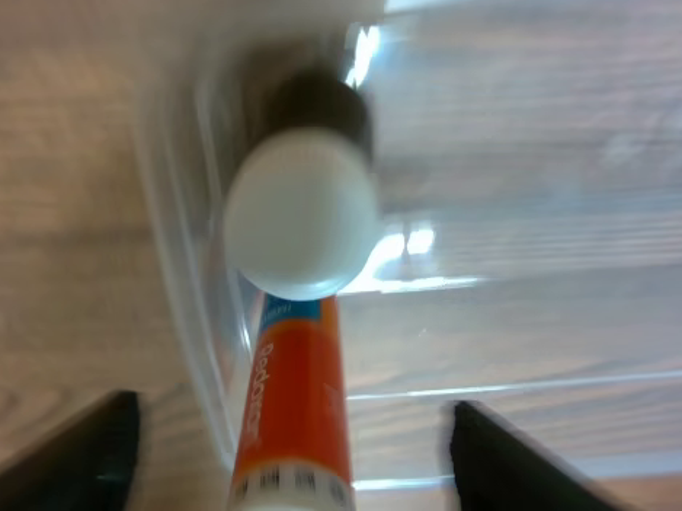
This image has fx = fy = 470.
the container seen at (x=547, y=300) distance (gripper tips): 17 centimeters.
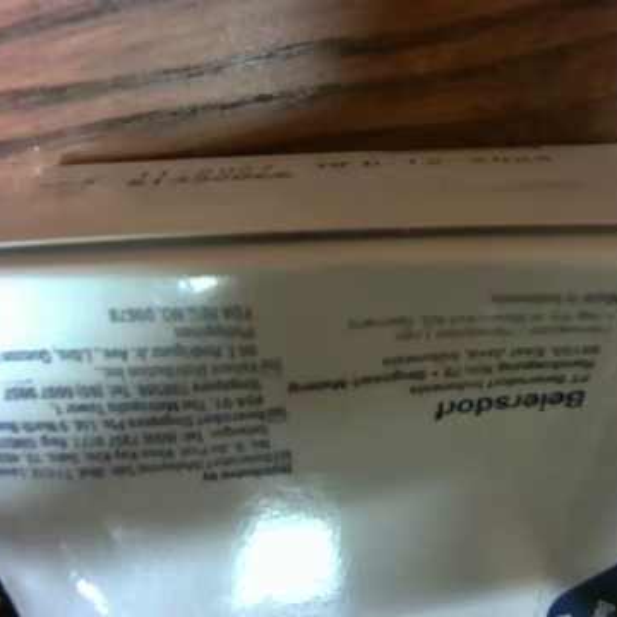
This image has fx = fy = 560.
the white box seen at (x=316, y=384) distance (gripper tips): 5 centimeters.
